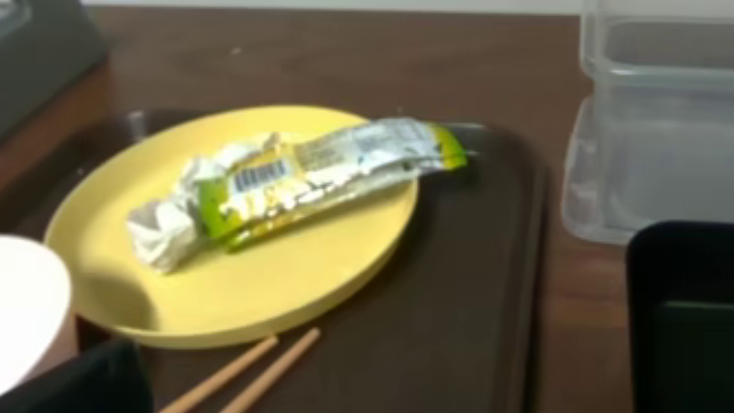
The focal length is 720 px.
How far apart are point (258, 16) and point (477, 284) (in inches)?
15.35

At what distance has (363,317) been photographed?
0.34m

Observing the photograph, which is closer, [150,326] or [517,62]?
[150,326]

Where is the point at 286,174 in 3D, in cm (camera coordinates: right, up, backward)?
(-3.8, 1.7, -36.9)

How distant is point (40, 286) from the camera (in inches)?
12.90

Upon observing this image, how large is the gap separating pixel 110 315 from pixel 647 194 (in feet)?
0.86

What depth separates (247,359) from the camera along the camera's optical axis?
32.4cm

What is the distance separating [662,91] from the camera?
288 millimetres

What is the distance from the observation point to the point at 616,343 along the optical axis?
304 millimetres

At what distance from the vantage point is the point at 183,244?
367 mm

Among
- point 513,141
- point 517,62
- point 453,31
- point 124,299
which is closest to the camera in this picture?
point 124,299

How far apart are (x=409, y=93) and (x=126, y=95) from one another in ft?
0.69

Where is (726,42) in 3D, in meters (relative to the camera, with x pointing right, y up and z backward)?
(0.208, 0.094, -0.380)

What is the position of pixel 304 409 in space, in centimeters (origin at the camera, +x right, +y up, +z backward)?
(-2.3, -8.1, -30.3)

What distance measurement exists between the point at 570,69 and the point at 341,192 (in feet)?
0.74

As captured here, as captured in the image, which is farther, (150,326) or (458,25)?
(458,25)

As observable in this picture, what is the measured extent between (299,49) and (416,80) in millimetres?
113

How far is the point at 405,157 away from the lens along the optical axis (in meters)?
0.37

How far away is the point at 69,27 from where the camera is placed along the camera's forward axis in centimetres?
56.7

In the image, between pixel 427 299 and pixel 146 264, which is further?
pixel 146 264

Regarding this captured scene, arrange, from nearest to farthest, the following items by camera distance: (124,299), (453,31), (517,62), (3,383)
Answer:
1. (3,383)
2. (124,299)
3. (517,62)
4. (453,31)

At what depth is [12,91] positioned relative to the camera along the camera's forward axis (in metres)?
0.52

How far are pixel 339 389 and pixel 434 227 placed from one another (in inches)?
4.23
